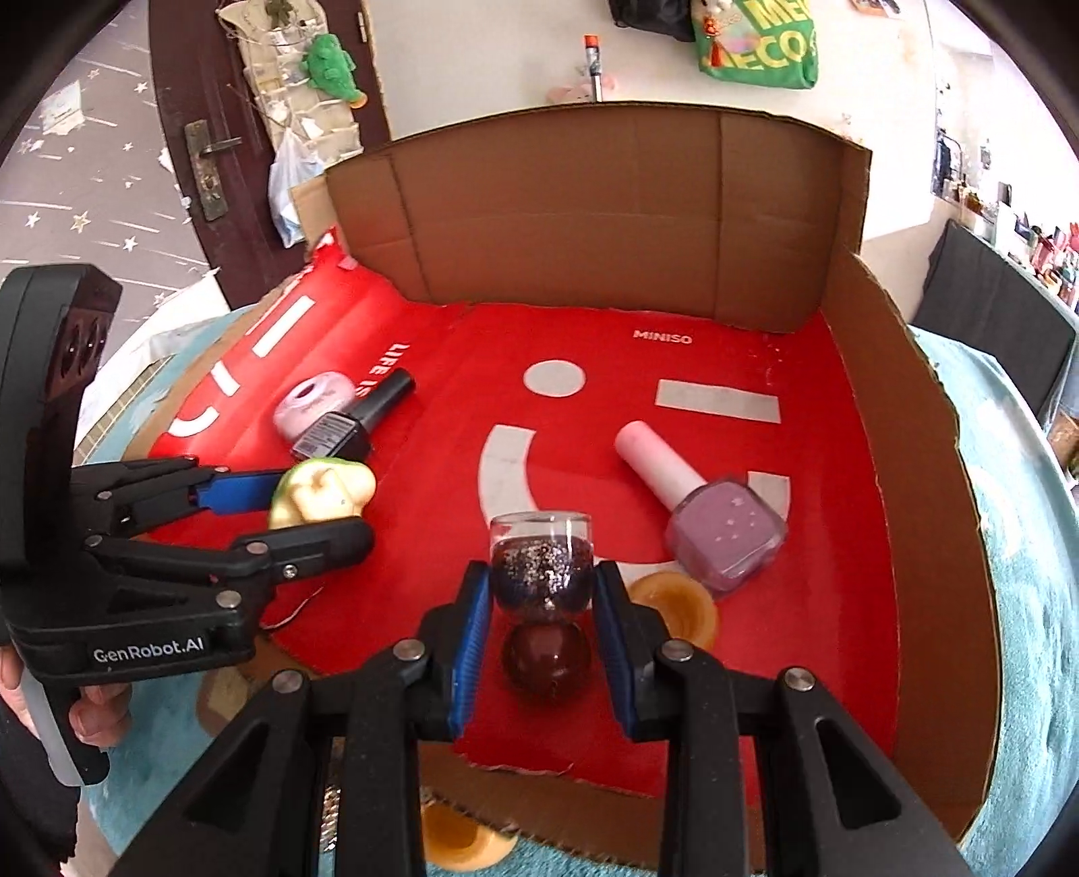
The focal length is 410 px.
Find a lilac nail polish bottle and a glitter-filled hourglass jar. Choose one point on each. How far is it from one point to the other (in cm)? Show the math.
Lilac nail polish bottle: at (725, 531), depth ≈ 12.7 cm
Glitter-filled hourglass jar: at (541, 552), depth ≈ 10.9 cm
Gap across the image ≈ 6.2 cm
Depth gap = 12.7 - 10.9 = 1.8 cm
Total distance = √(gap across the image² + depth gap²) = √(6.2² + 1.8²) = 6.5 cm
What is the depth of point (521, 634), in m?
0.103
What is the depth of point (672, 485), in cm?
14.9
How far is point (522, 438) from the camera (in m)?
0.193
